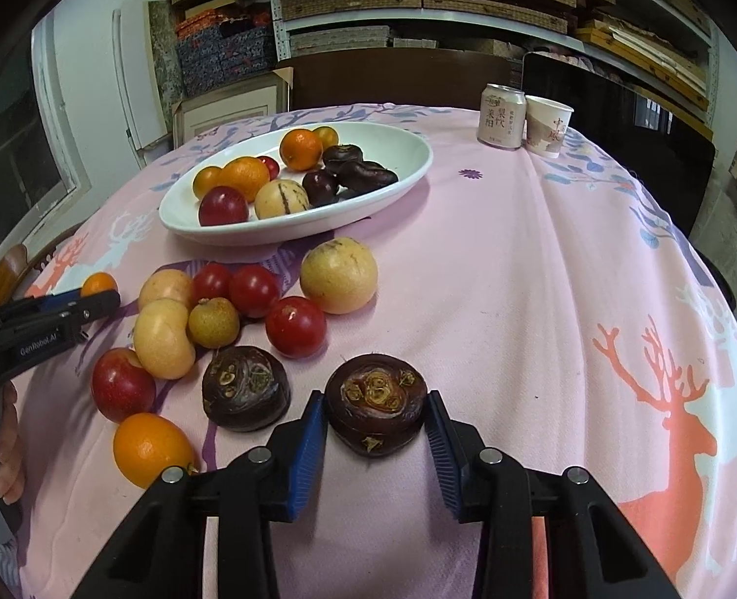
Depth of pixel <156, 187> from the viewer?

Its depth is about 34.7 centimeters.

Compute the depth of the pink drink can near <502, 117> in camera coordinates.

Somewhere near 32.0 centimeters.

Range to the paper cup near <547, 126>?

Maybe 30.9 centimeters.

Can you tell how far the orange near <151, 450> is from the camera?

8.7 centimeters or so.

What is the distance between the orange near <151, 450> and pixel <283, 323>, measured point to point?

My estimate is 8.3 centimeters.

Say whether pixel <168, 306> sits closer to the lens than pixel <409, 184> does. Answer yes or no.

Yes.

How far off is pixel <372, 155> from whoever took this picture?

29.8 centimeters or so.

